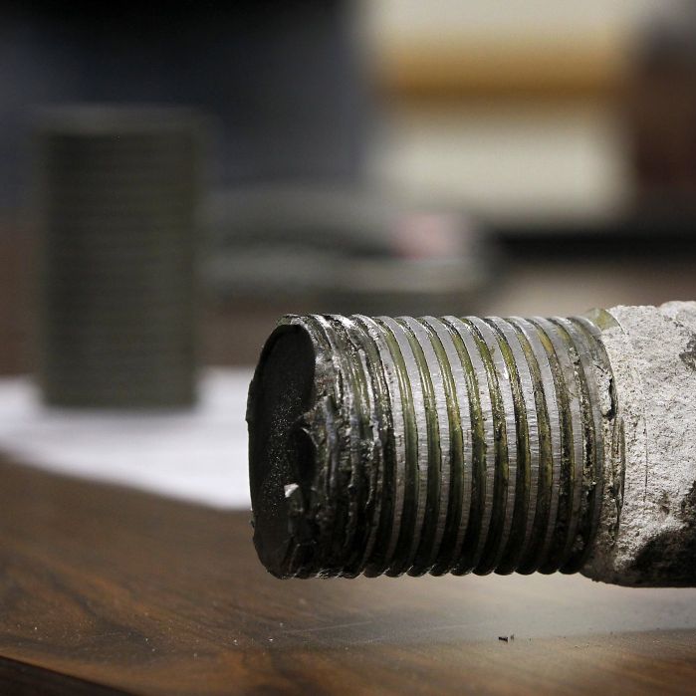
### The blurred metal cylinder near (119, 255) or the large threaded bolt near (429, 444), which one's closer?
the large threaded bolt

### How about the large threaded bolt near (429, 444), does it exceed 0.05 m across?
yes

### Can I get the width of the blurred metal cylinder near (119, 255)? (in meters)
around 0.072 m

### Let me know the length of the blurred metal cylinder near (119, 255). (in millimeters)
around 139 mm

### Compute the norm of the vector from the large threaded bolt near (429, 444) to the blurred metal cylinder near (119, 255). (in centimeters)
around 52.0 cm

